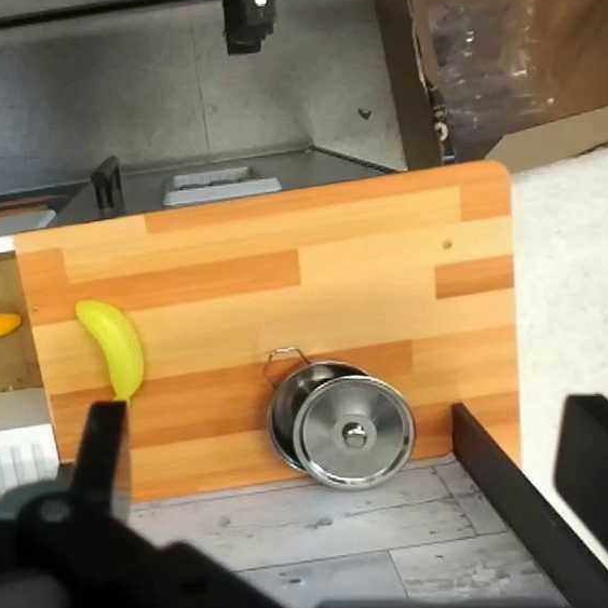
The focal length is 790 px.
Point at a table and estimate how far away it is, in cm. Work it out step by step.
Pixel: (224, 242)
Opposite edges: (37, 359), (514, 311)
Size in the image = √((514 − 37)² + (359 − 311)²) = 479 px
Physical size ≈ 39.4 cm
Depth = focal length × physical size / size in the image = 790 × 39.4 / 479 = 65.0 cm
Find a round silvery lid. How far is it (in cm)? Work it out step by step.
Pixel: (375, 451)
Opposite edges: (294, 432), (414, 432)
Size in the image = 414 − 294 = 120 px
Physical size ≈ 9.3 cm
Depth = focal length × physical size / size in the image = 790 × 9.3 / 120 = 61.2 cm
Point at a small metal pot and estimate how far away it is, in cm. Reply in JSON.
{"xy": [287, 416], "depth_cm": 64.6}
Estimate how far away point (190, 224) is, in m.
0.627
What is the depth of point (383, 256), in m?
0.636
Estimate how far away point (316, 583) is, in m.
0.548
